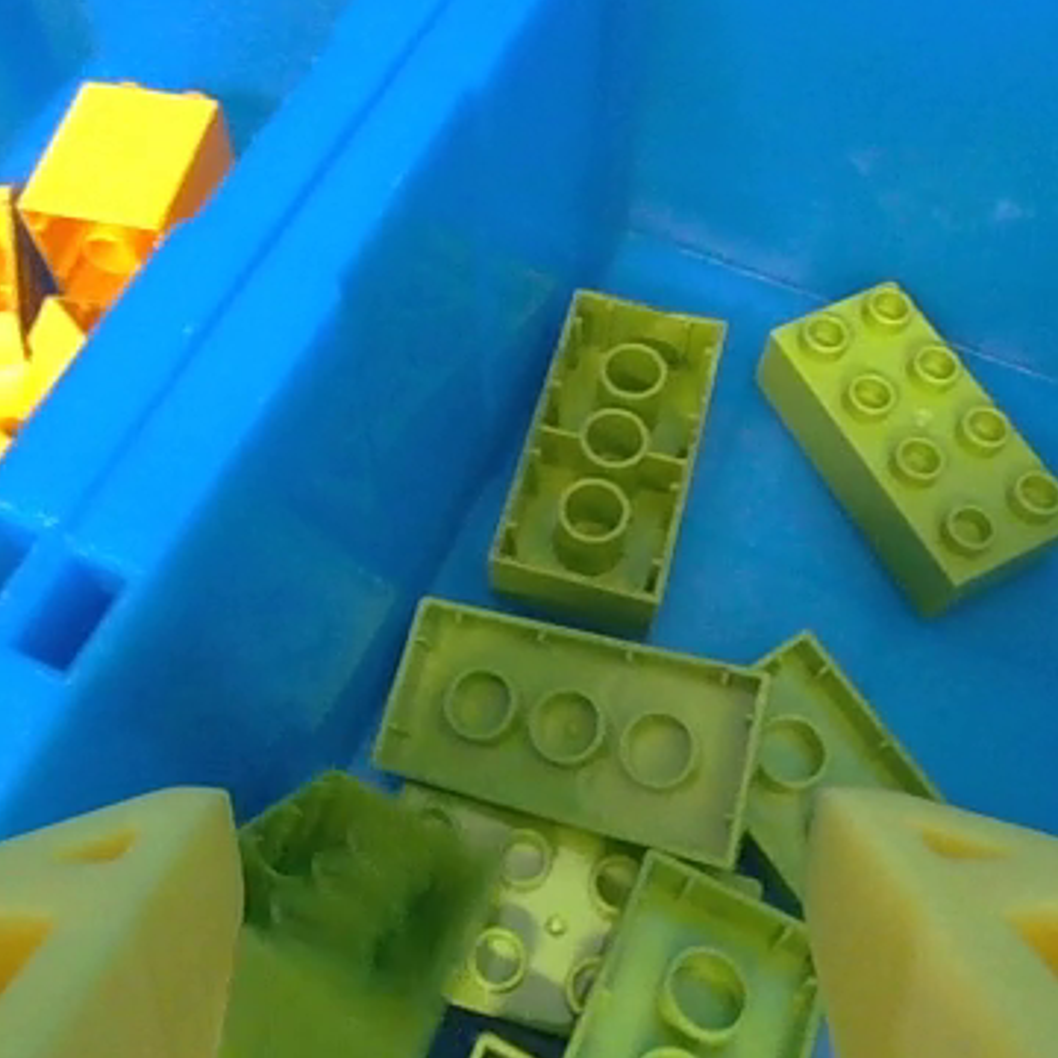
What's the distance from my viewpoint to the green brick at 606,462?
8.5in.
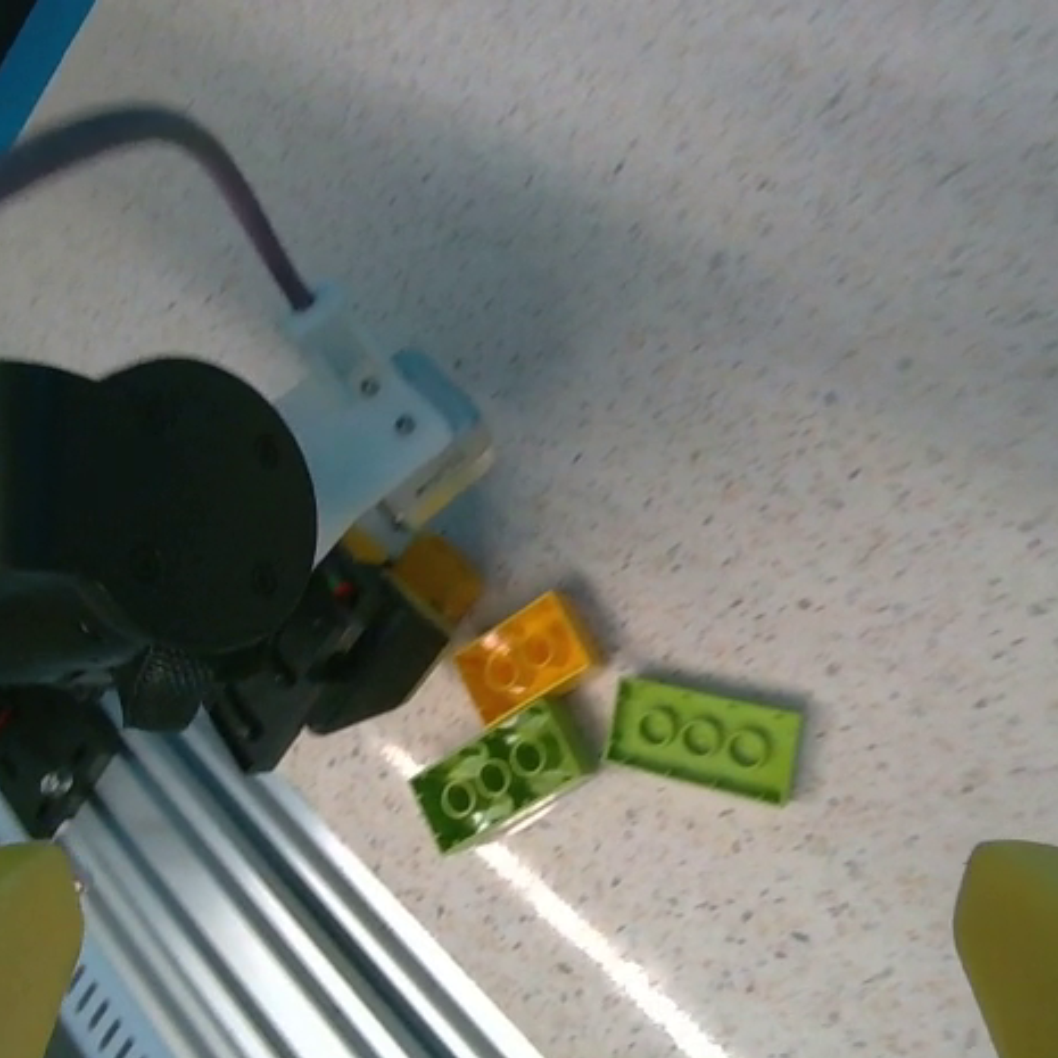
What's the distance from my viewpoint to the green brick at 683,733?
12.1in.
